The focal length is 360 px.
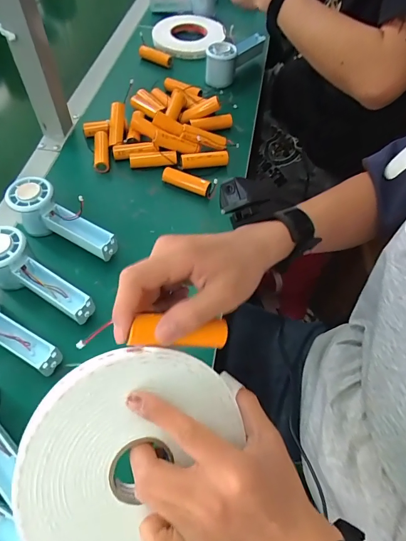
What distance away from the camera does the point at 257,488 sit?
8.53 inches

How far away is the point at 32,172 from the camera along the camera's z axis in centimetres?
55.0

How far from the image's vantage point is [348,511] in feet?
1.156

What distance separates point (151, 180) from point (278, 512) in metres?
0.440

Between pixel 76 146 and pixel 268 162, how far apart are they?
1.250 feet

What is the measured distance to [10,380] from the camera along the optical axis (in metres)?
0.378

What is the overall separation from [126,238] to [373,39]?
1.367 feet

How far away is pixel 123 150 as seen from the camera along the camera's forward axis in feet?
1.787

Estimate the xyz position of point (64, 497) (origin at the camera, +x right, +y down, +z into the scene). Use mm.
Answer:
(-85, 138, 216)

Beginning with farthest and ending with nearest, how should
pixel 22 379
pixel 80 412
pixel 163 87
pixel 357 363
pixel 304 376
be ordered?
pixel 163 87 > pixel 304 376 > pixel 357 363 > pixel 22 379 > pixel 80 412

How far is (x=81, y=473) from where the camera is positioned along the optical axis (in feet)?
0.721

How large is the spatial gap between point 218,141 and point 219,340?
1.289 ft

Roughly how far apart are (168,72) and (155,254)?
0.604m

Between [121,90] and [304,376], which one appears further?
[121,90]

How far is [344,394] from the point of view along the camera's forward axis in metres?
0.390

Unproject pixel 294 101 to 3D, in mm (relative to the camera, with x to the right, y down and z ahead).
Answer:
(185, -348, 749)

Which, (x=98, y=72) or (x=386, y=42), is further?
(x=98, y=72)

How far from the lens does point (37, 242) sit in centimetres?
46.5

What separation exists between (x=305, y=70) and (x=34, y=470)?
0.796 m

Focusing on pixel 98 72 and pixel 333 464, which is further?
pixel 98 72

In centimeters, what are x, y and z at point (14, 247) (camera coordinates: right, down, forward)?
(-21.3, -2.6, 39.6)

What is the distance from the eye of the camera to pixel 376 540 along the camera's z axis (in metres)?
0.336

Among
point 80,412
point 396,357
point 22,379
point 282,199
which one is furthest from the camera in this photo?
point 282,199
